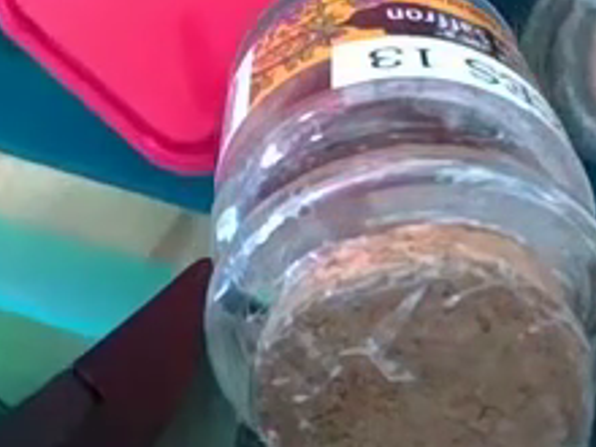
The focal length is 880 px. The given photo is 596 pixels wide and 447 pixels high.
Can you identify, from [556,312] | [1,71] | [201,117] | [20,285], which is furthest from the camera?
[1,71]

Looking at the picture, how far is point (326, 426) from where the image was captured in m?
0.079

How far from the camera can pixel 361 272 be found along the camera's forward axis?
73 mm

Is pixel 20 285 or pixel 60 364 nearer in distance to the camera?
pixel 20 285

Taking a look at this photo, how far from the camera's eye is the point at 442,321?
7.4 cm

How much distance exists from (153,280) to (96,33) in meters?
0.083

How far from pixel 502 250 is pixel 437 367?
0.038 ft

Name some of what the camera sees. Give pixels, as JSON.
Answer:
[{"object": "glass spice jar", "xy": [410, 220]}]

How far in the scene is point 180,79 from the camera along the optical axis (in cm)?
12.1

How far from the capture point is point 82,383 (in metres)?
0.073

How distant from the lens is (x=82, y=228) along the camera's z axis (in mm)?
213

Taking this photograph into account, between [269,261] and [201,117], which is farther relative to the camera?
[201,117]

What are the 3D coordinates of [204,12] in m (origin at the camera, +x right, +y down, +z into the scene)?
(-0.013, -0.029, 0.119)

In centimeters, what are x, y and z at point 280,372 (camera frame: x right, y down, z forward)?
(-0.1, 1.3, 7.7)

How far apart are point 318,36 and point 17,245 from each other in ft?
0.391

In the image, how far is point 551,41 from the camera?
0.160 metres

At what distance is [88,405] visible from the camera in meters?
0.070
